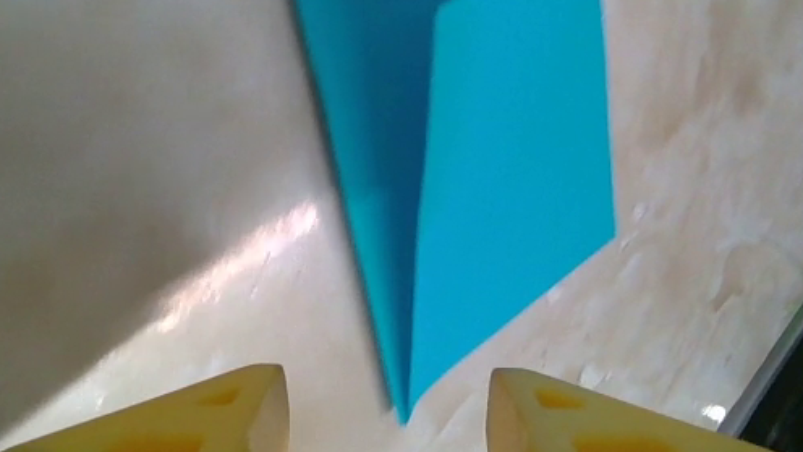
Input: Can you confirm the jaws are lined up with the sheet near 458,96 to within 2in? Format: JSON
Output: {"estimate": true}
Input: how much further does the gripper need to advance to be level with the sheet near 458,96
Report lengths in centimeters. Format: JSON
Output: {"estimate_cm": 6.7}
